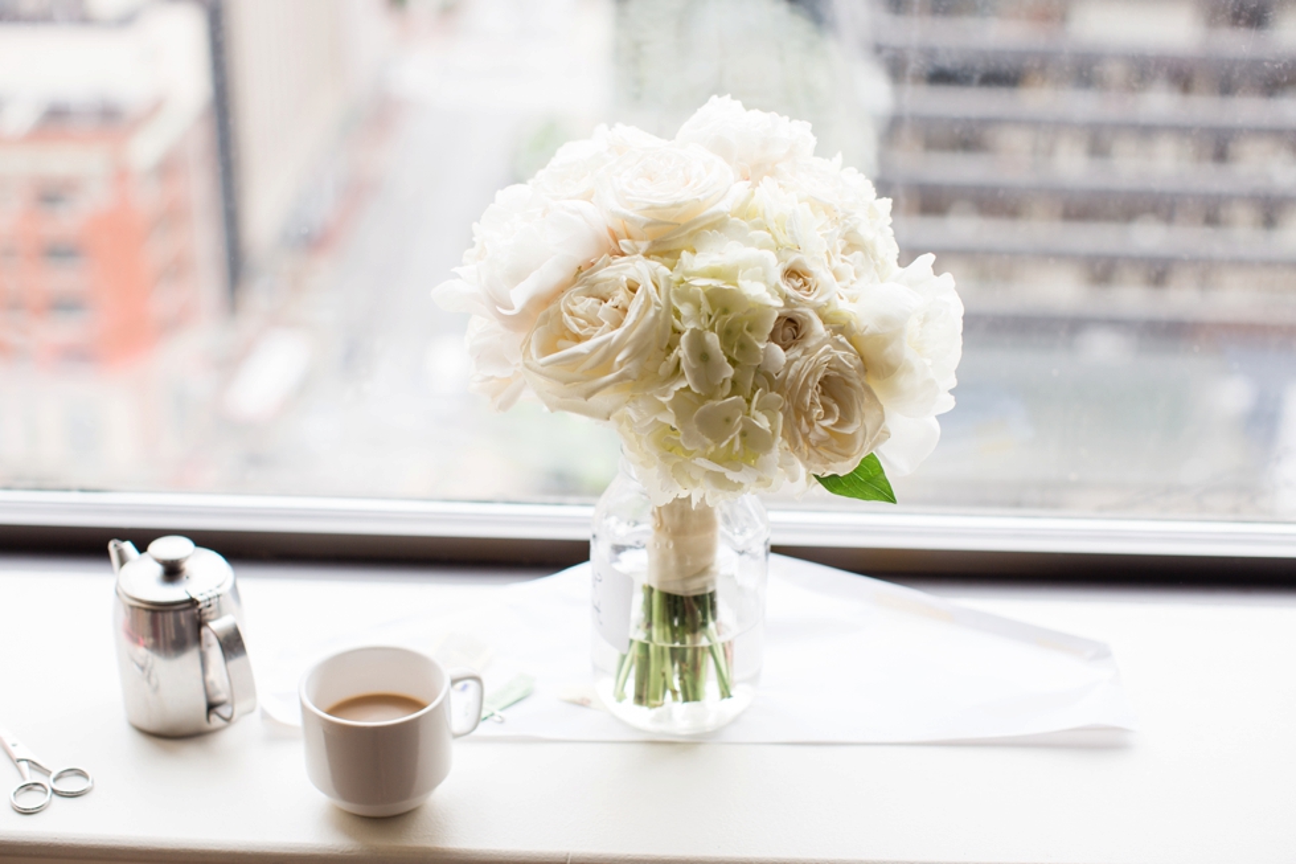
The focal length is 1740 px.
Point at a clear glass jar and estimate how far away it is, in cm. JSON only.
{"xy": [677, 607], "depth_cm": 100.7}
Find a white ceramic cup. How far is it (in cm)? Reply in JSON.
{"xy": [389, 744], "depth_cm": 95.3}
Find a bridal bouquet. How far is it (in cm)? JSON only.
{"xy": [709, 335], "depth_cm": 85.6}
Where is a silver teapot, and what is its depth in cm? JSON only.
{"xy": [180, 638], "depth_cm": 101.0}
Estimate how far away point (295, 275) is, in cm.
129.1
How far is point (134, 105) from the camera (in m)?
1.243
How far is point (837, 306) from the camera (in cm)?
87.7
